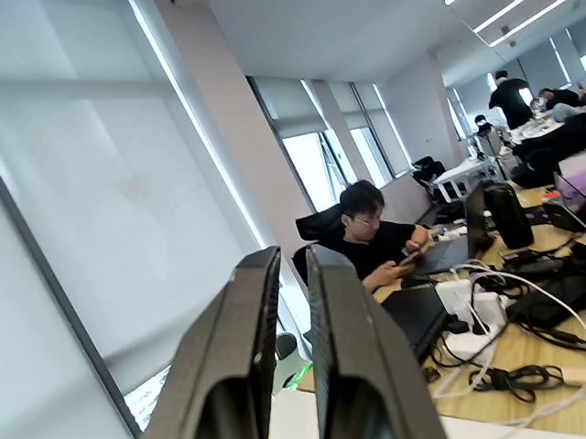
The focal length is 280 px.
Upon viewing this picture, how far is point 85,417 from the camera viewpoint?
1195 millimetres

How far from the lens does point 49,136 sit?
1.394 metres

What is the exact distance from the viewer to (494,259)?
93.2cm

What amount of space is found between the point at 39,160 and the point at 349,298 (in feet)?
5.955

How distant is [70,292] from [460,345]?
5.088 feet

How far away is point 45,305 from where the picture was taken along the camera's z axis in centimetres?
121.0

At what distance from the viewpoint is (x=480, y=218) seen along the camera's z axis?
101.1 centimetres

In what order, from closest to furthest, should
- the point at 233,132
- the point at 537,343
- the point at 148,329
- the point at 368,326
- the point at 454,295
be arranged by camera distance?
the point at 368,326 → the point at 537,343 → the point at 454,295 → the point at 148,329 → the point at 233,132

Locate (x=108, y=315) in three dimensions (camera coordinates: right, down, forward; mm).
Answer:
(-899, 391, 1363)

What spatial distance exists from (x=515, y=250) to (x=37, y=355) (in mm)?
1882

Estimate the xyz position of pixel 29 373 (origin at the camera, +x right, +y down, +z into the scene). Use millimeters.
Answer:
(-1075, 567, 1119)

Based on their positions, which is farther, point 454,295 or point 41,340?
point 41,340

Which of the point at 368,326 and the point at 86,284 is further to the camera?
the point at 86,284

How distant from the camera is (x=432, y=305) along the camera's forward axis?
787mm

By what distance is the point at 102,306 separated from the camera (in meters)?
1.354

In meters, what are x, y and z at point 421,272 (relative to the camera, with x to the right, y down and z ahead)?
(0.503, 0.144, 1.084)

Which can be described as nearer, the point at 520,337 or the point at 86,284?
the point at 520,337

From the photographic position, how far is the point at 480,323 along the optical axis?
595 millimetres

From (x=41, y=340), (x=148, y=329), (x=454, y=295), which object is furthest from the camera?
(x=148, y=329)

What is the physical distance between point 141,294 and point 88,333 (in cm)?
27.4

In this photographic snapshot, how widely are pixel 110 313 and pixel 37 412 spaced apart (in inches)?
17.76

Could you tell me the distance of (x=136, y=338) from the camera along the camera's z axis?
1419mm

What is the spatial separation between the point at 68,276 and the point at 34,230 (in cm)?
25.5
